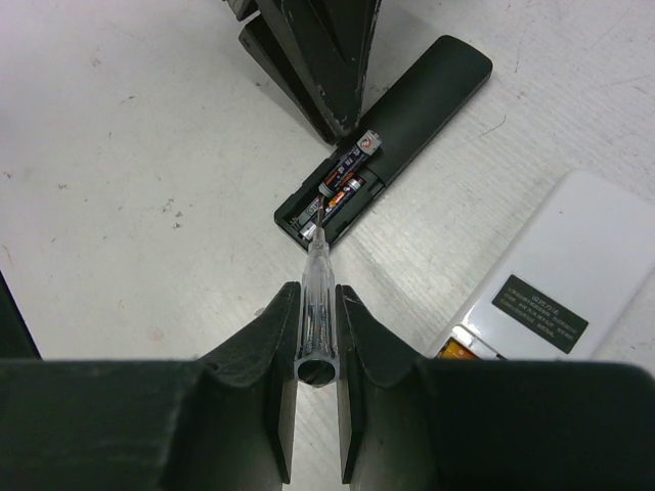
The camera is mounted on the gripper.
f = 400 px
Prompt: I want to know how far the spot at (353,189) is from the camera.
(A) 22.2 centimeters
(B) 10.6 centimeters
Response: A

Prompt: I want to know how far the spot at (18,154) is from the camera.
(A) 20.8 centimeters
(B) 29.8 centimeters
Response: B

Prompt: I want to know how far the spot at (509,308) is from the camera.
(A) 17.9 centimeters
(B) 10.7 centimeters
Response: A

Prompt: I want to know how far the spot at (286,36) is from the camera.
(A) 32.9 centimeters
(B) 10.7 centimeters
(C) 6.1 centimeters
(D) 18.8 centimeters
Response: D

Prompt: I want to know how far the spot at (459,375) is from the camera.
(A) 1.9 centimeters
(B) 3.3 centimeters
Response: B

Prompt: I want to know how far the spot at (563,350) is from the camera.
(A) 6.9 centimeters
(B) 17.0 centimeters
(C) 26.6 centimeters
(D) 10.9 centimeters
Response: B

